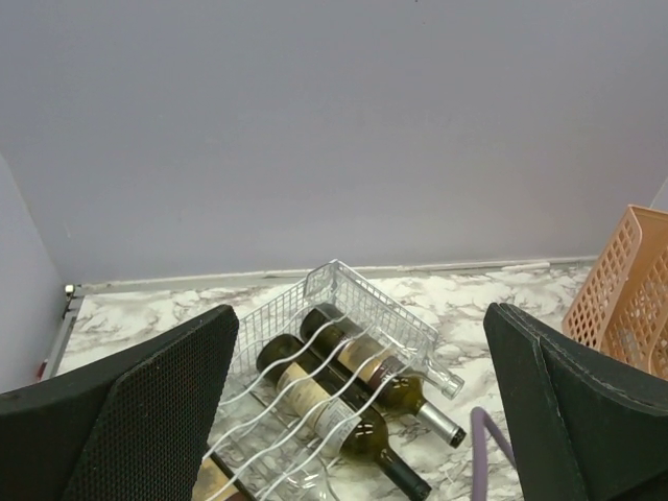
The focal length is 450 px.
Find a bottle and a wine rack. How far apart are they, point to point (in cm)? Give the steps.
Bottle: at (400, 399), depth ≈ 63.2 cm
Wine rack: at (261, 438), depth ≈ 61.9 cm
Offset in the image plane ≈ 19.8 cm
Depth offset = 63.2 - 61.9 = 1.3 cm
Straight-line distance = √(offset in the image plane² + depth offset²) = √(19.8² + 1.3²) = 19.8 cm
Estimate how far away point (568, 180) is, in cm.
89.7
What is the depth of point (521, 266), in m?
0.997
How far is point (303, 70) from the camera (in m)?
0.646
